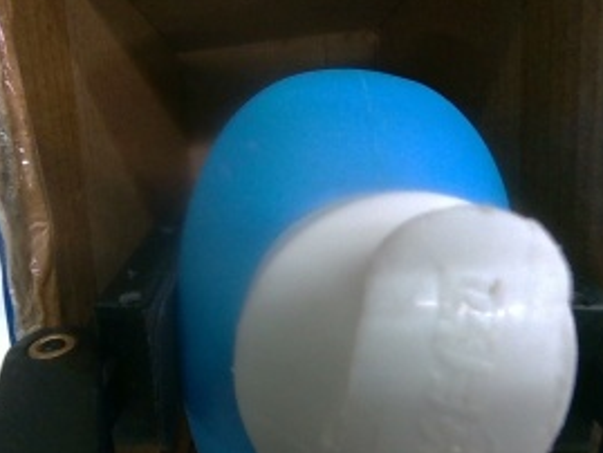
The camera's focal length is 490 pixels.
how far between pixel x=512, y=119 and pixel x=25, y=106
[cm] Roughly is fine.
Somewhere around 8 cm.

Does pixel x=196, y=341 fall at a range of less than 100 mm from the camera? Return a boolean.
True

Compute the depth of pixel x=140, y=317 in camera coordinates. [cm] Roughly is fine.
It's 7 cm away.

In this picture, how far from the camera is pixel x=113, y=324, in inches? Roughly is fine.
Looks like 3 in.

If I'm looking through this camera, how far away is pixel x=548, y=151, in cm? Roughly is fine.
It's roughly 9 cm from the lens.

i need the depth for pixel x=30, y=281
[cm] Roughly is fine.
Maybe 7 cm.

